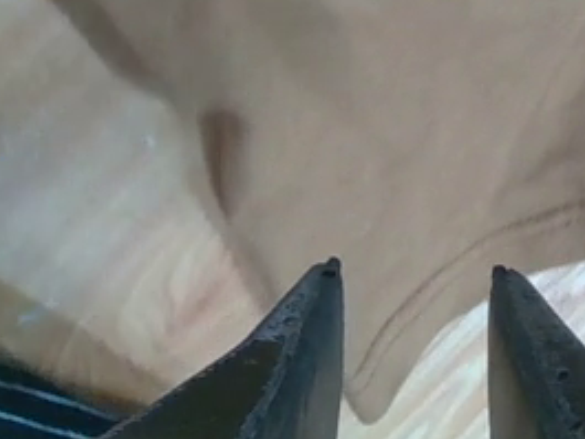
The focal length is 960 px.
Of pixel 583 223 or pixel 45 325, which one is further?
pixel 583 223

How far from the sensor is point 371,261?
0.728 feet

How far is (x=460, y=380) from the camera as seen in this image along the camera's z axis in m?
0.262

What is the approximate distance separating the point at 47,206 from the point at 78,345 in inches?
1.26

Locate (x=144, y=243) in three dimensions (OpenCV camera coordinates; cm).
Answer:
(-2.8, 0.4, 18.9)

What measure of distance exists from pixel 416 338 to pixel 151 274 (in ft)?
0.261

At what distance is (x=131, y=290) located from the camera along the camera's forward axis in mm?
192

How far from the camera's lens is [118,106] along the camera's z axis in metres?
0.172

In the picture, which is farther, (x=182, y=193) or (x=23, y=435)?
(x=182, y=193)

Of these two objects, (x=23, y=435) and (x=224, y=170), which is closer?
(x=23, y=435)

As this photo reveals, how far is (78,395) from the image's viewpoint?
19.5 cm

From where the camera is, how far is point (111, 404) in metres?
0.201

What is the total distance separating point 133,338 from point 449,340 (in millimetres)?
90

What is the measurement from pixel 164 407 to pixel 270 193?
107mm

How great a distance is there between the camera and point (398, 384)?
0.248 meters

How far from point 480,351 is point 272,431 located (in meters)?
0.184

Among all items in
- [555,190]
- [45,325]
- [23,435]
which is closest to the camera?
[23,435]

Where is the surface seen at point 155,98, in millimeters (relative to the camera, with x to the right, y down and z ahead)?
(-24, -22, 175)

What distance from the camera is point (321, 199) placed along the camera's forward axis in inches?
8.07

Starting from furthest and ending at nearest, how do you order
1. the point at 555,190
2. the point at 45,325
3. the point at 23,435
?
the point at 555,190 → the point at 45,325 → the point at 23,435

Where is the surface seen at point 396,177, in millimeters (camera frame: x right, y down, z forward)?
(24, -9, 213)

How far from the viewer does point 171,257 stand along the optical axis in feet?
0.633

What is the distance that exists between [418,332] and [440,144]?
53 millimetres
